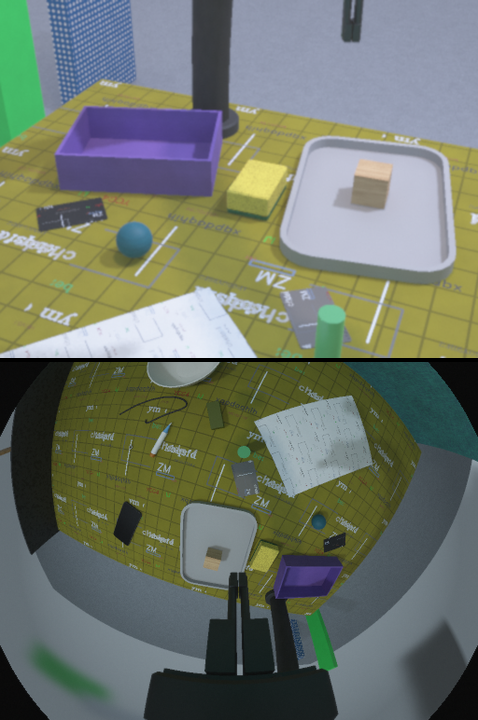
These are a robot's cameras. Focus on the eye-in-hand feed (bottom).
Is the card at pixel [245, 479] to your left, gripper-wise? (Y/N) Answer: N
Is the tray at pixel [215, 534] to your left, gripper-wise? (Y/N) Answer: Y
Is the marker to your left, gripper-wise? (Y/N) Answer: Y
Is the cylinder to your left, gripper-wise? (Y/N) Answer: N
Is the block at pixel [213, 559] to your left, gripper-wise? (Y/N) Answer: Y
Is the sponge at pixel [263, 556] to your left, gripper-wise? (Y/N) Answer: N
